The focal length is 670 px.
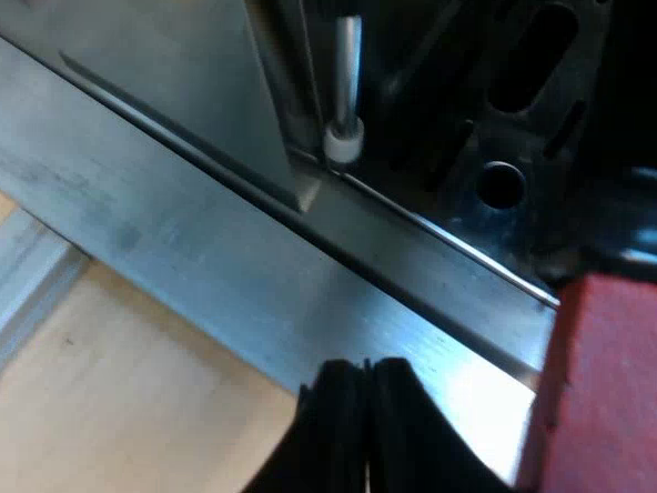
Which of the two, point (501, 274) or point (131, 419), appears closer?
point (501, 274)

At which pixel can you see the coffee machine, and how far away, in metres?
(180,59), 0.206 metres

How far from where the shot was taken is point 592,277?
10.8 cm

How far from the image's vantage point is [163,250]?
25.5 centimetres

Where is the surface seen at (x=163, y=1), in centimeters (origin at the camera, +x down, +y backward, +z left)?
(-6.4, -18.1, 4.3)

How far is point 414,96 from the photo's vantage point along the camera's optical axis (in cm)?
26.7

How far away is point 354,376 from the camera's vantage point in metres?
0.11

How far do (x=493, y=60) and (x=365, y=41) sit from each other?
3.13 inches

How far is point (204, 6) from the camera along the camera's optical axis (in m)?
0.17

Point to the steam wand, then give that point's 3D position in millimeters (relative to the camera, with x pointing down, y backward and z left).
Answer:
[346, 81], at (-45, -187, -5)

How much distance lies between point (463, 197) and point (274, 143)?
0.265 ft

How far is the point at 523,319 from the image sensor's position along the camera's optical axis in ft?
0.81

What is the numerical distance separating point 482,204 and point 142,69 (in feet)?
0.43

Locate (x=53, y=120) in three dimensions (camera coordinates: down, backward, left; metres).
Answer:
(-0.049, -0.269, 0.107)

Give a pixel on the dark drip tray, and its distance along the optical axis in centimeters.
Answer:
[513, 148], 26.1 centimeters

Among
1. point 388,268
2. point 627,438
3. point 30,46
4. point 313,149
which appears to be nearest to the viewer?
point 627,438

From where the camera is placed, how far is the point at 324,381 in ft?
0.34

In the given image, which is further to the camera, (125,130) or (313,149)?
(125,130)

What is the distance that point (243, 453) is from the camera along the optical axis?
0.28 meters

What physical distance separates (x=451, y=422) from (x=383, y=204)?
0.275ft
